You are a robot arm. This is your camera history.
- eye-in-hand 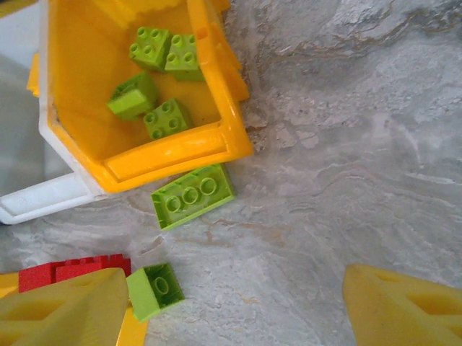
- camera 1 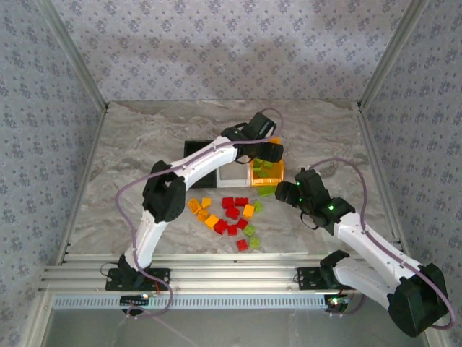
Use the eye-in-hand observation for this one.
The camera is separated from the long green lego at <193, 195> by 21.6 centimeters.
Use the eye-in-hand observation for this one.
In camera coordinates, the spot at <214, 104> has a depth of 23.0 centimeters.
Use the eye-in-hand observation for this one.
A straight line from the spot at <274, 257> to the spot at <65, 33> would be 22.3 centimeters long.
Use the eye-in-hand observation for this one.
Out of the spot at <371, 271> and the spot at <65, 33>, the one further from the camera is the spot at <65, 33>.
